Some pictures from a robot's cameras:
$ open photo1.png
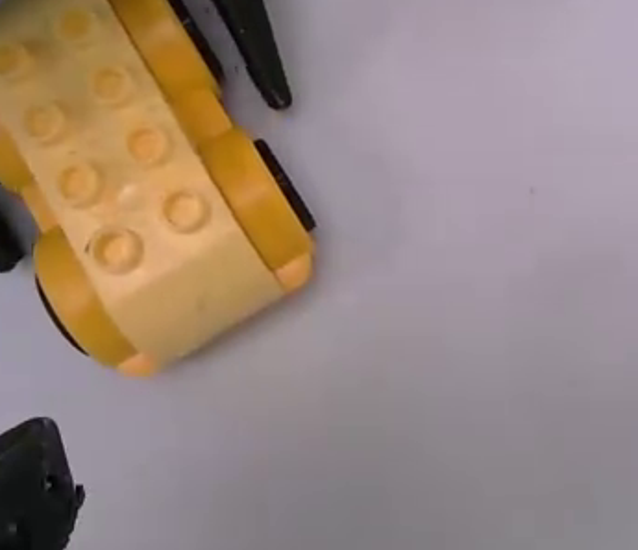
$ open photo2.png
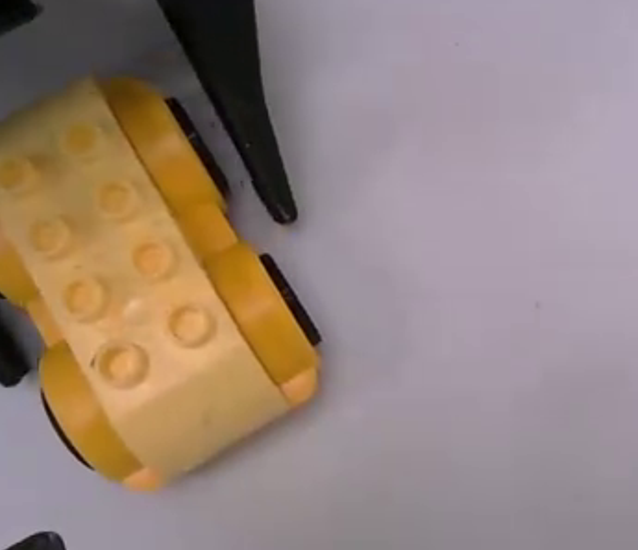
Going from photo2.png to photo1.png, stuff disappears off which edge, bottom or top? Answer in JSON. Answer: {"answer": "top"}
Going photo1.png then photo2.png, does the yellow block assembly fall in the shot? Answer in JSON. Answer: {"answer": "yes"}
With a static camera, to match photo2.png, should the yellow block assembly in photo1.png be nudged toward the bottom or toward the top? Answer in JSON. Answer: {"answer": "toward the bottom"}
